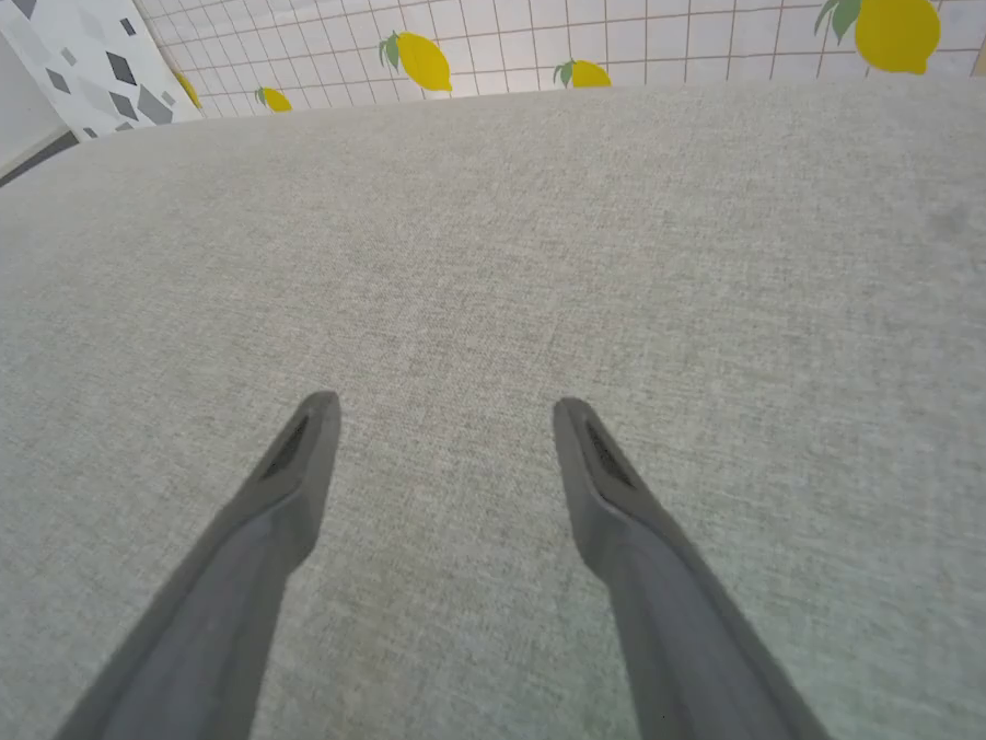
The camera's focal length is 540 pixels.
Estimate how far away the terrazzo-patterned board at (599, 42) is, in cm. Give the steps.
Real size ≈ 125.9 cm
Edges: (157, 42), (983, 42)
Size in pixels = 983 - 157 = 826 px
Depth = focal length × real size / size in pixels = 540 × 125.9 / 826 = 82.3 cm
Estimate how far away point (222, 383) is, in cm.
18.3
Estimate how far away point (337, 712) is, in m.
0.109
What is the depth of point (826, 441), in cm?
11.8
